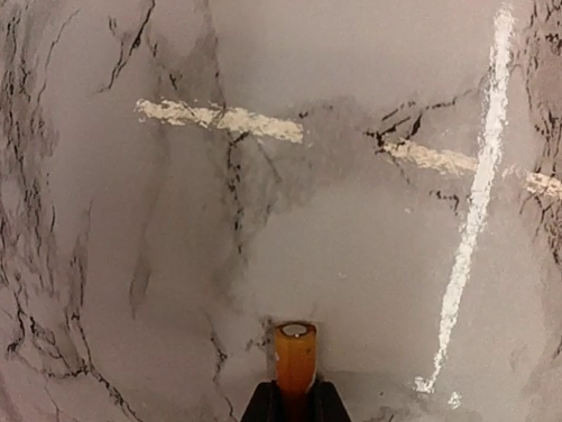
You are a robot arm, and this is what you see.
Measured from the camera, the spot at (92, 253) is 3.9 inches away.
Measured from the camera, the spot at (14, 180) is 4.0 inches away.
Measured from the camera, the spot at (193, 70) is 3.4 inches away.
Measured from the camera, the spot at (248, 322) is 3.8 inches away.
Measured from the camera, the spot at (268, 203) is 3.5 inches away.
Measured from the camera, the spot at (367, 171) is 3.3 inches away.
